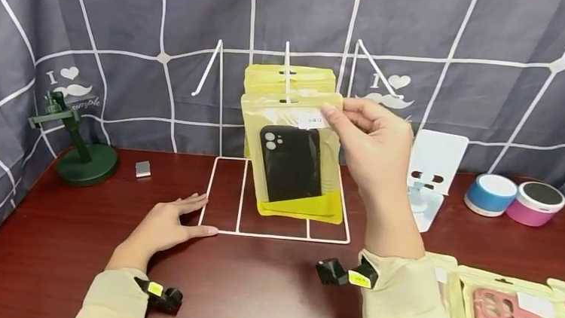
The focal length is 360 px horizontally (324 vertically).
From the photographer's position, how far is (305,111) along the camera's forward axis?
1.422 feet

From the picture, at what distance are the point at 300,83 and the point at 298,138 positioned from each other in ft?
0.303

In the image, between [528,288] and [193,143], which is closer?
[528,288]

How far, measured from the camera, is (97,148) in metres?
0.724

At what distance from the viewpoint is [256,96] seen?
1.433 feet

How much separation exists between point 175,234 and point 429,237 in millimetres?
416

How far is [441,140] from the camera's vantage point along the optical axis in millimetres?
624

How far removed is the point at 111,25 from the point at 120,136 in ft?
0.870

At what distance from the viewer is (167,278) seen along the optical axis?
53.8cm

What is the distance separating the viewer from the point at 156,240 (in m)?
0.526

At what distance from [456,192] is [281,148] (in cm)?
43.6

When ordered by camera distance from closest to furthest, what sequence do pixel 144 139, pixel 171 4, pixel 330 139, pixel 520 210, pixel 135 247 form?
pixel 330 139, pixel 135 247, pixel 171 4, pixel 520 210, pixel 144 139

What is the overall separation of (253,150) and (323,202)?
4.77 inches

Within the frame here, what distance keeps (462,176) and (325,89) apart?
17.99 inches

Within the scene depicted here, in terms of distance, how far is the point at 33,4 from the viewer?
51.8 centimetres

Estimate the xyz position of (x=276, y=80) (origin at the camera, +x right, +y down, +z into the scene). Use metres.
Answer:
(-0.009, -0.119, 0.491)

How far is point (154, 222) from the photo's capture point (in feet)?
1.774

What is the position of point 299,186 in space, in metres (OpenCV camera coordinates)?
(0.021, 0.041, 0.494)

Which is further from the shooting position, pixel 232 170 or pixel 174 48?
pixel 232 170

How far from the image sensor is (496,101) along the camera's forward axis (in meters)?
0.662

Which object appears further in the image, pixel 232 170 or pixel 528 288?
pixel 232 170

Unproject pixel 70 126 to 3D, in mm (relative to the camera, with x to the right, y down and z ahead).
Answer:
(-397, -67, 621)

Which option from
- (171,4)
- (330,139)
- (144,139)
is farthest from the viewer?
(144,139)
